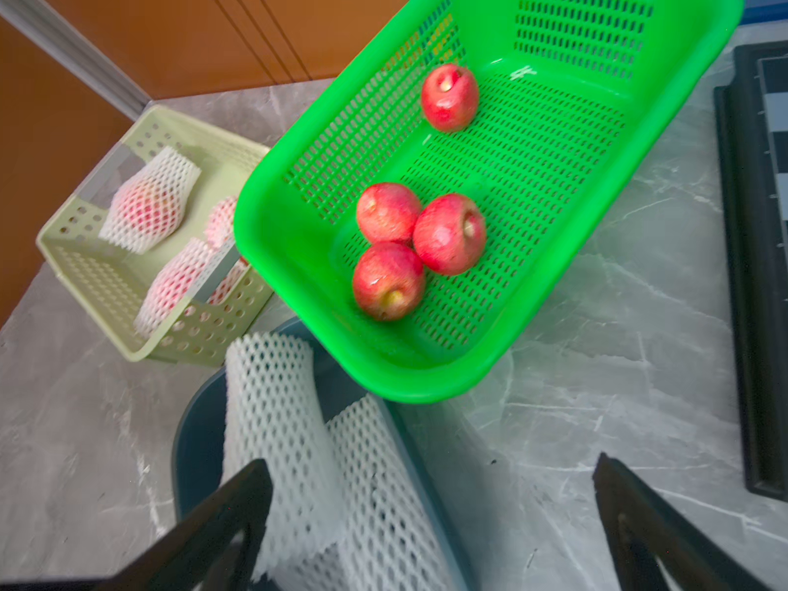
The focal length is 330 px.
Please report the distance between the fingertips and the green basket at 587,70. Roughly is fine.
About 390 millimeters.

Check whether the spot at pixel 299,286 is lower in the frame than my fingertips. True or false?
False.

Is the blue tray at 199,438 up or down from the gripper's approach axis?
For pointing at the blue tray at 199,438, the required vertical shift in the gripper frame is down.

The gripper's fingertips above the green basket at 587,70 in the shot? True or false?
False.

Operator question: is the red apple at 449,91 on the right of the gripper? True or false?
True.

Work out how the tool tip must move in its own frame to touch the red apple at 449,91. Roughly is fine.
Shift 12 millimeters to the right, 104 millimeters up and 314 millimeters forward.

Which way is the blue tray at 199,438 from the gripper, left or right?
I'm going with left.

